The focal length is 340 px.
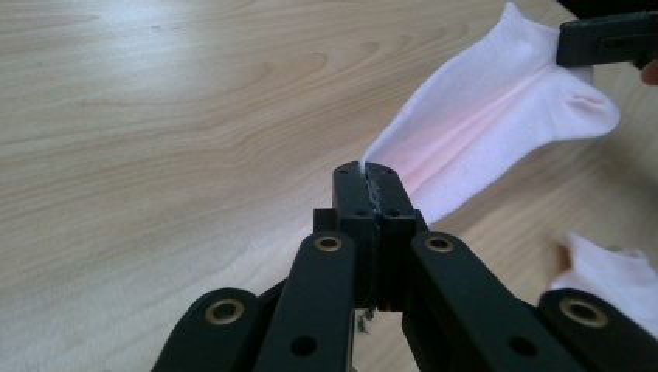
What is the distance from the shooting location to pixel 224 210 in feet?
0.481

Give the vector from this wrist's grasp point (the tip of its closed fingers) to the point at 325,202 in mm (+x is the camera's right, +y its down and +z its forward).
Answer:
(-12, 0, 51)

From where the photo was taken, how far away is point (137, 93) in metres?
0.163

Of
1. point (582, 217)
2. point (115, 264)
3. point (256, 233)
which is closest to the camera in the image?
point (115, 264)

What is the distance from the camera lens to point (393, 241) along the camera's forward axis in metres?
0.083

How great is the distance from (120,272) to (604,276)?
24.1cm

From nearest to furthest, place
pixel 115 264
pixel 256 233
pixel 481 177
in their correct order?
1. pixel 115 264
2. pixel 256 233
3. pixel 481 177

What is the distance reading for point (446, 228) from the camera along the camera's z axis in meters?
0.180

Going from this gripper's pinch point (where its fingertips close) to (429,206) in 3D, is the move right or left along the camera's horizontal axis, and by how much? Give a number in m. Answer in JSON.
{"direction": "right", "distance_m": 0.037}

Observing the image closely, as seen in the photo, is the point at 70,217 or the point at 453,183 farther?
the point at 453,183

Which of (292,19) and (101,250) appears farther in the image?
(292,19)

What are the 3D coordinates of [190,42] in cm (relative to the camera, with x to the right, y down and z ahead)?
(-7.9, -8.2, 19.0)

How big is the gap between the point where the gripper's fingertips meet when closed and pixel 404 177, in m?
0.054

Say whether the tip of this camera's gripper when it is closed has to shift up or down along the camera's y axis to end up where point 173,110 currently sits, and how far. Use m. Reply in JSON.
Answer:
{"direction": "up", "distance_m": 0.044}

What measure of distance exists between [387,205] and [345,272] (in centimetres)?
2.8

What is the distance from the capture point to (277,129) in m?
0.178

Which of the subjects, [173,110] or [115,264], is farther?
[173,110]

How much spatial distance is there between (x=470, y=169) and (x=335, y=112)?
0.082m

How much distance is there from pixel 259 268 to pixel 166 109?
0.298ft

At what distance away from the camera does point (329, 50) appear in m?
0.227

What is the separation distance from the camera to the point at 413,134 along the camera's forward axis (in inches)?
6.43

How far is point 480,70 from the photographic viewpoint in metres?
0.176

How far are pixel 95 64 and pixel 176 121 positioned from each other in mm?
50

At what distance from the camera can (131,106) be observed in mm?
158

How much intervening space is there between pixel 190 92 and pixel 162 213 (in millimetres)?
69

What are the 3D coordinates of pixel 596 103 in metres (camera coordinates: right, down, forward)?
(0.152, -0.047, 0.189)

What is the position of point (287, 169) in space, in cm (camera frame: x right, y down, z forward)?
(-2.1, -0.8, 16.8)
